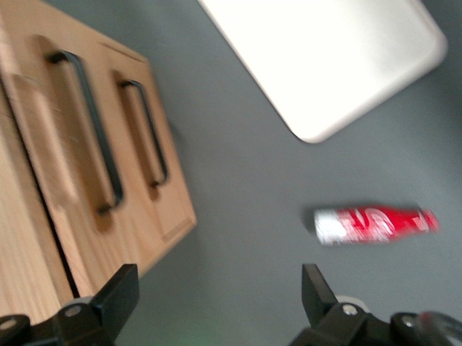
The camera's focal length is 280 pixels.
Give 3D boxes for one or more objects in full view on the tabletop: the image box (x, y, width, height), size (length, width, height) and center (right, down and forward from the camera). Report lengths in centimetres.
red soda bottle: [314, 206, 125, 39]; [20.8, 7.0, 3.7]; [25.7, 9.2, 48.6] cm

